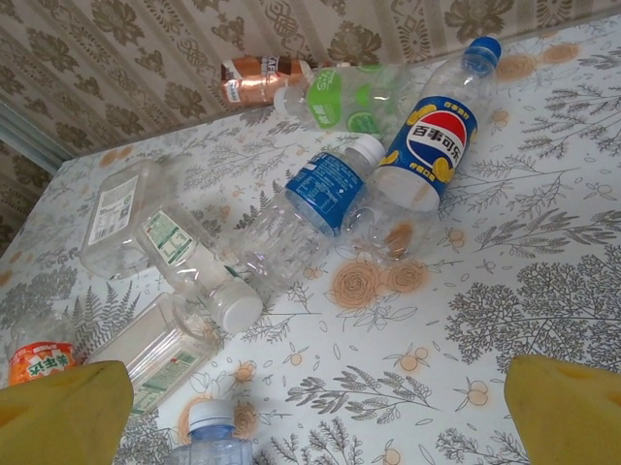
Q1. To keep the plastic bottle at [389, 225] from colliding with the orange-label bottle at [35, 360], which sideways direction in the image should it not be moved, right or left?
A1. Left.

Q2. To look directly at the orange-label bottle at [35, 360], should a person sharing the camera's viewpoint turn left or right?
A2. Left.

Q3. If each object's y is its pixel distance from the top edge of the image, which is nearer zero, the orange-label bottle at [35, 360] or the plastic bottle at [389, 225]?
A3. The plastic bottle.

